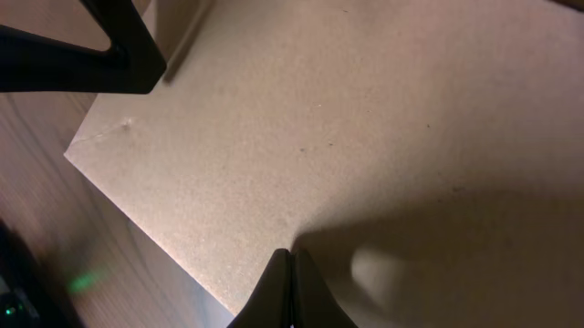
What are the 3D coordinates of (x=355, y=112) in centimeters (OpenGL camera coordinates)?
(2.2, 1.7, -9.9)

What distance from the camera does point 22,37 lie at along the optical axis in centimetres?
7.7

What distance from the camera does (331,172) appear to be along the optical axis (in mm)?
102

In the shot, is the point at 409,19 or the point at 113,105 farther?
the point at 113,105

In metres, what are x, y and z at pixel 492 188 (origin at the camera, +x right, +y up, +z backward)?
(0.060, -0.008, -0.087)

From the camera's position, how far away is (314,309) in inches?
2.39

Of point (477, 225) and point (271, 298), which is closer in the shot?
point (271, 298)

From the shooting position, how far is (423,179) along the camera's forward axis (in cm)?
9.2

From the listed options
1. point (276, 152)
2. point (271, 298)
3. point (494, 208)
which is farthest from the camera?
point (276, 152)

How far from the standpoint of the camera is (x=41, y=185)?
1.118 feet

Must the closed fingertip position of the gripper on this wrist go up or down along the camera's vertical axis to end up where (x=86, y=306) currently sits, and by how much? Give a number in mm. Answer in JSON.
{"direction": "down", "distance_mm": 122}

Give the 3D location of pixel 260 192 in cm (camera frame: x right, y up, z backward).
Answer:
(-1.1, -1.1, -11.0)

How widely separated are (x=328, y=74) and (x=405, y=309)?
3.22 inches

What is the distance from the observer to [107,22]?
0.082m

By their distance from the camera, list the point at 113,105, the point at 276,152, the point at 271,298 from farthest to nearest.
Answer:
the point at 113,105, the point at 276,152, the point at 271,298

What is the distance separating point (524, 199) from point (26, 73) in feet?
0.451

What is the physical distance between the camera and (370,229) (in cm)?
9.8

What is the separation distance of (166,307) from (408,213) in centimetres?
26.4

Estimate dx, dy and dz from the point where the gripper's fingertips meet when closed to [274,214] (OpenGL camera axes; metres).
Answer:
(-0.005, 0.016, -0.014)

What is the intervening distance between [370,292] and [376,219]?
0.99 inches

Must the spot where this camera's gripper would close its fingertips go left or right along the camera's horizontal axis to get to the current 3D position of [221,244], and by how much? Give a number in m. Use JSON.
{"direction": "left", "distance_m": 0.027}

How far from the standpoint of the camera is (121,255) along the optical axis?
29.4 centimetres

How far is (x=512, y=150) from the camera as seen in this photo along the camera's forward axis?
8.5cm

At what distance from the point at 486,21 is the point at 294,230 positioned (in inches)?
3.51

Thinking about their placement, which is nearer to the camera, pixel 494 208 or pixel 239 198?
pixel 494 208

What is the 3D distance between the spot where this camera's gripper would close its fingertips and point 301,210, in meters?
0.021

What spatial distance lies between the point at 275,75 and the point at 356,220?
0.059 m
